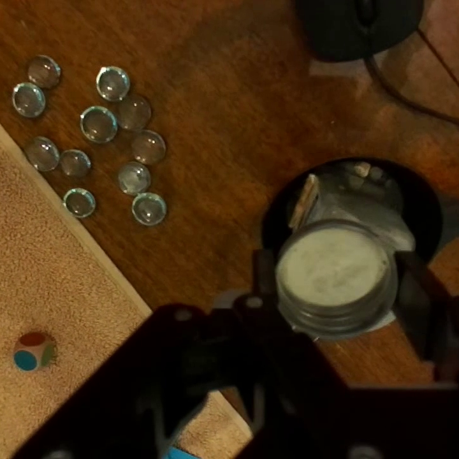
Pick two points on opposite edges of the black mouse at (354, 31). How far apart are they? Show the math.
Physical size ≈ 5.5 cm
Edges: (301, 31), (415, 31)
Apparent size = 415 - 301 = 114 px
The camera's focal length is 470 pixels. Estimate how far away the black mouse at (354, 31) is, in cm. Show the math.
Depth = focal length × physical size / apparent size = 470 × 5.5 / 114 = 22.7 cm
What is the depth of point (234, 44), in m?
0.25
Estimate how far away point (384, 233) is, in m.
0.19
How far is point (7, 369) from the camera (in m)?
0.34
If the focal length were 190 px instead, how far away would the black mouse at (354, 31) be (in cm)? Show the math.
Depth = focal length × physical size / apparent size = 190 × 5.5 / 114 = 9.2 cm
